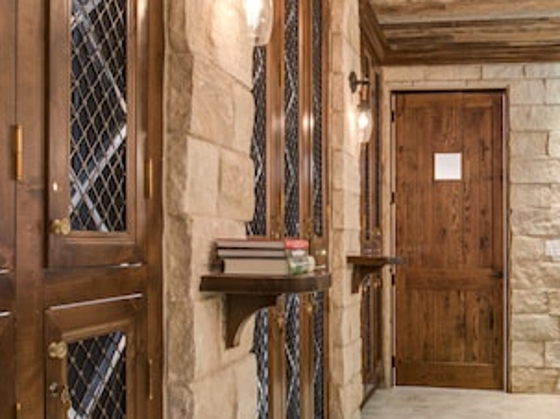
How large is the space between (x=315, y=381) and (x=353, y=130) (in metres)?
1.49

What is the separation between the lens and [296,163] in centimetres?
297

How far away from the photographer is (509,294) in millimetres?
4748

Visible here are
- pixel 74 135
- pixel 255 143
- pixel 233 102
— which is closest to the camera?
pixel 74 135

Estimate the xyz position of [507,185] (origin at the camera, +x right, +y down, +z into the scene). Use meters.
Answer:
(1.81, -0.20, 4.81)

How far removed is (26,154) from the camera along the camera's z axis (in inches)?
50.7

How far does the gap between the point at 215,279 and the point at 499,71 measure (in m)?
3.85

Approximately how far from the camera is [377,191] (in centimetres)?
497

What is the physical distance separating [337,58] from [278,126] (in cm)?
101

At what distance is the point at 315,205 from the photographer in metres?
3.25

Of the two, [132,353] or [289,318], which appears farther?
[289,318]

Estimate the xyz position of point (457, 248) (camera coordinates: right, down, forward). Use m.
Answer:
(1.45, 0.32, 4.98)

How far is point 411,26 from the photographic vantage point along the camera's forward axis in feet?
15.0

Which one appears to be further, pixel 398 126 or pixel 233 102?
pixel 398 126

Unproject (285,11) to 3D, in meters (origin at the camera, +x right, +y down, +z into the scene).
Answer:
(0.04, -0.86, 2.83)

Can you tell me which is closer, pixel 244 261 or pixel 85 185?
pixel 85 185

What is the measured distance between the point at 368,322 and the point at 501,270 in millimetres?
1176

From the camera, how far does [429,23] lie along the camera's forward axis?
14.6 feet

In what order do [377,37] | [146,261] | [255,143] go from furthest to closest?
[377,37]
[255,143]
[146,261]

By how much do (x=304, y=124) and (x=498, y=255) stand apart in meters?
2.54

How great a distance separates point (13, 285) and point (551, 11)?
3.91 meters

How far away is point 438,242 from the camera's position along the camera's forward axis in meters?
5.03

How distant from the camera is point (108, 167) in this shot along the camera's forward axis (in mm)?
1574
